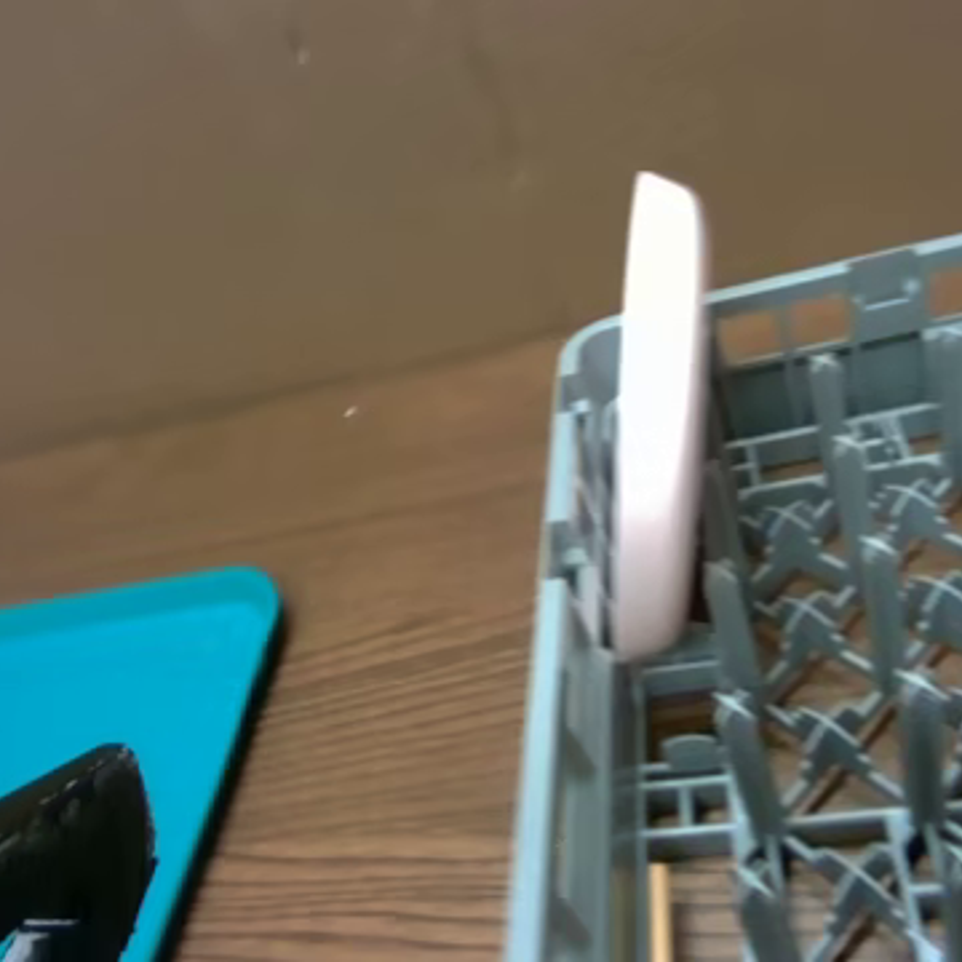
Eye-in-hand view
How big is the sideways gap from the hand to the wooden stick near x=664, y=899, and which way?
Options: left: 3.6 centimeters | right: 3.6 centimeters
right: 3.6 centimeters

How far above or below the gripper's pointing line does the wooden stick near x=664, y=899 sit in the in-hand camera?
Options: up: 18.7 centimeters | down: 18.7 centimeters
down: 18.7 centimeters

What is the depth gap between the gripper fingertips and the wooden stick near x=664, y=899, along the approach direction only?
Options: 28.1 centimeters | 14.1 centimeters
14.1 centimeters

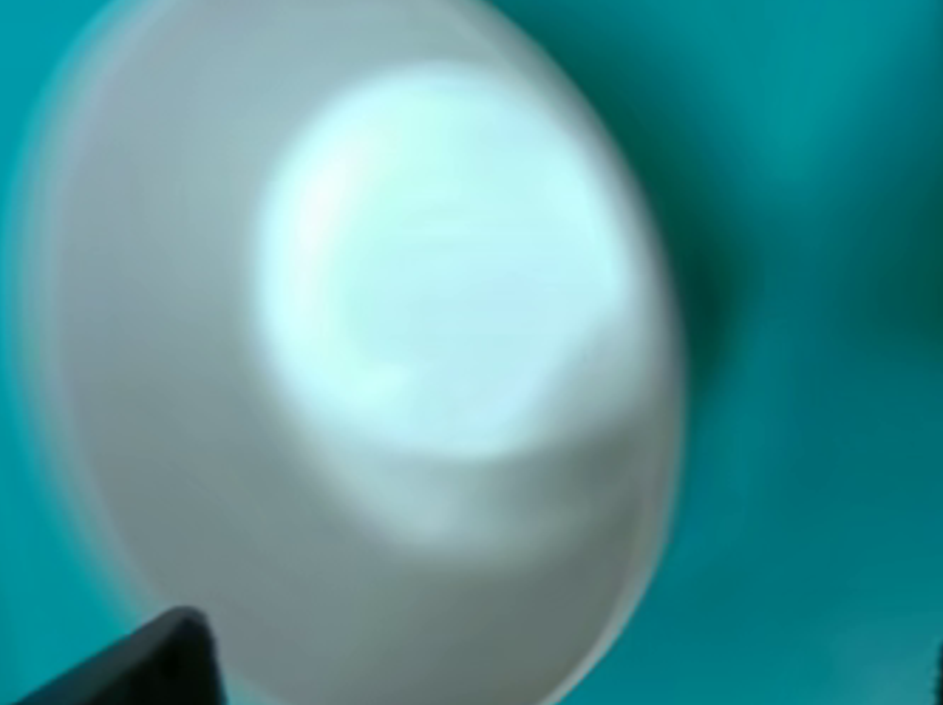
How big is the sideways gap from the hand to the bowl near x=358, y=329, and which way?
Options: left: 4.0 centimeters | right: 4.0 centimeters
left: 4.0 centimeters

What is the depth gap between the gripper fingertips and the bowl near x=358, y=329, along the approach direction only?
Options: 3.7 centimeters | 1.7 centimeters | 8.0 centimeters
8.0 centimeters

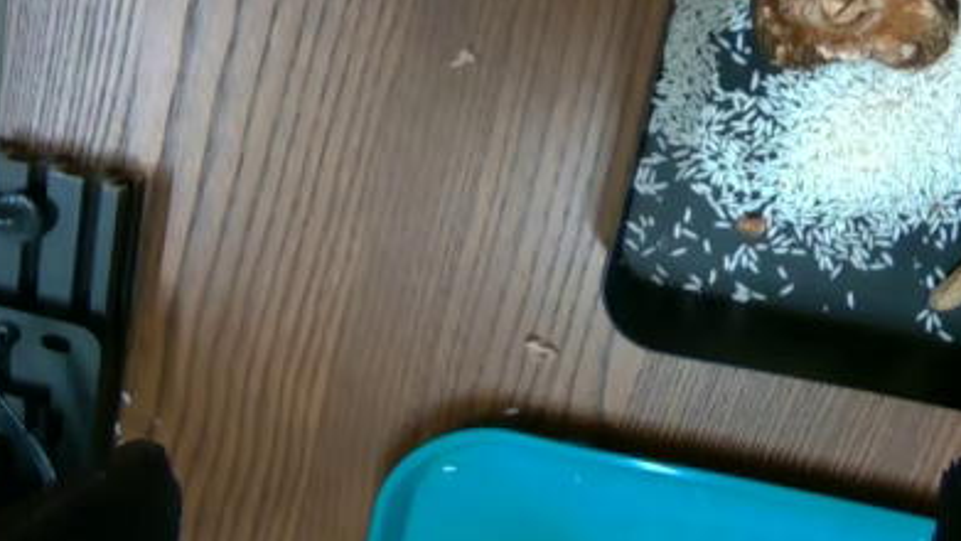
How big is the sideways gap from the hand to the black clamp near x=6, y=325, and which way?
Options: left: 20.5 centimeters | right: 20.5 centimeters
left: 20.5 centimeters

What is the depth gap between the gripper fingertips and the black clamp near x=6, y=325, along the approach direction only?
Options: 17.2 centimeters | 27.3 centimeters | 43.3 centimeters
17.2 centimeters

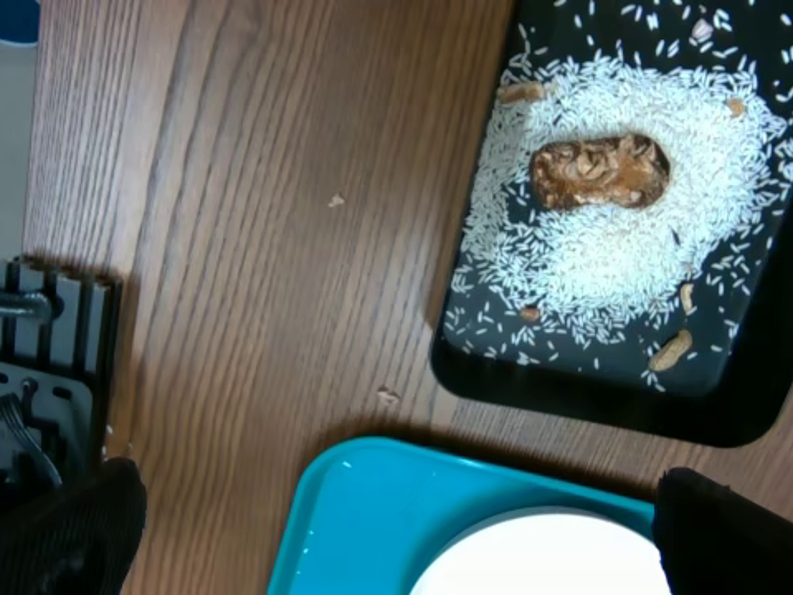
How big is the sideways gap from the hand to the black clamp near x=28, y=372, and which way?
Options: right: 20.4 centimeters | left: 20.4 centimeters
left: 20.4 centimeters

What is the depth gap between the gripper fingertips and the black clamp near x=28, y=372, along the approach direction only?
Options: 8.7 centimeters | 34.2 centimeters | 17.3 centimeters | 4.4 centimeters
17.3 centimeters

